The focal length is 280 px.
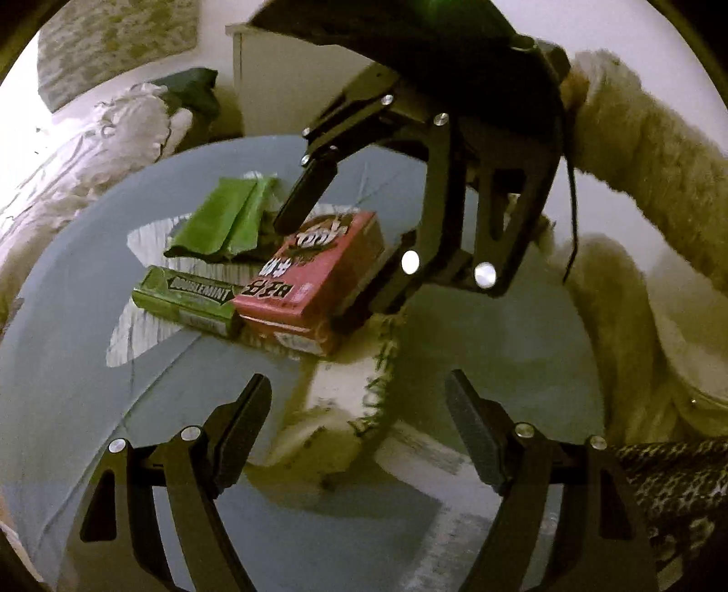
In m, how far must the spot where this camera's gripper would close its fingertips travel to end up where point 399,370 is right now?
0.029

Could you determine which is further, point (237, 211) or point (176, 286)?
point (237, 211)

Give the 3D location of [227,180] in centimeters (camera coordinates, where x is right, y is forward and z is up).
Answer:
(-12.0, 22.1, 11.4)

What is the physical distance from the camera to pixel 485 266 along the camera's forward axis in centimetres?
7.6

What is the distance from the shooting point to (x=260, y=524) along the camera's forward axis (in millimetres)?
91

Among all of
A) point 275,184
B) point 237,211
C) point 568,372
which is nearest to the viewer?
point 568,372

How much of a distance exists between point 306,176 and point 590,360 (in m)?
0.241

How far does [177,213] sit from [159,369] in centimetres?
15.5

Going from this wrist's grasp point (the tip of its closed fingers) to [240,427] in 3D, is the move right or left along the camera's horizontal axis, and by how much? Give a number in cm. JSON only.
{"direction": "left", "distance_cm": 3.8}

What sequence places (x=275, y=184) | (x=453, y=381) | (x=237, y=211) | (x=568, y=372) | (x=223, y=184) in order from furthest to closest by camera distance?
1. (x=275, y=184)
2. (x=223, y=184)
3. (x=237, y=211)
4. (x=568, y=372)
5. (x=453, y=381)

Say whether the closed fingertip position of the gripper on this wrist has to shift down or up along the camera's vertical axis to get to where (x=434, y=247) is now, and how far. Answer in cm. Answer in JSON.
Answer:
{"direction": "up", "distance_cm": 5.2}

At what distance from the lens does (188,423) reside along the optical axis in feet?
0.375

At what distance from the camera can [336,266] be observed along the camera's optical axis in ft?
0.412

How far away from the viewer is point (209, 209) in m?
0.188

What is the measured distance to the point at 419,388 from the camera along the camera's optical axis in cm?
14.3

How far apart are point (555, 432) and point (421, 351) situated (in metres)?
0.104

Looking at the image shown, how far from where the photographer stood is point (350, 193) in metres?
0.249

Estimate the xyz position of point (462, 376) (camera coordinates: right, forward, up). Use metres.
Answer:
(0.040, 0.101, -0.028)

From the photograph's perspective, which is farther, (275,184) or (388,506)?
(275,184)

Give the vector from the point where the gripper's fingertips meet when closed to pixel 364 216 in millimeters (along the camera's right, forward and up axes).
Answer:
(4, 17, 82)

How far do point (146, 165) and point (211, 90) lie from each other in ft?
3.287

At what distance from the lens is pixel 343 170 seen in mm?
275

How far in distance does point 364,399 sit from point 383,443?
1.23 inches

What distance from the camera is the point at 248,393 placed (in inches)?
3.60

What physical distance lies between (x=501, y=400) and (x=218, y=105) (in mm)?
1742

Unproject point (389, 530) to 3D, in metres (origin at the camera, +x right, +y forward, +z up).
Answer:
(0.014, 0.095, -0.102)

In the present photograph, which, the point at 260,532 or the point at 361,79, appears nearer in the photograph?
the point at 260,532
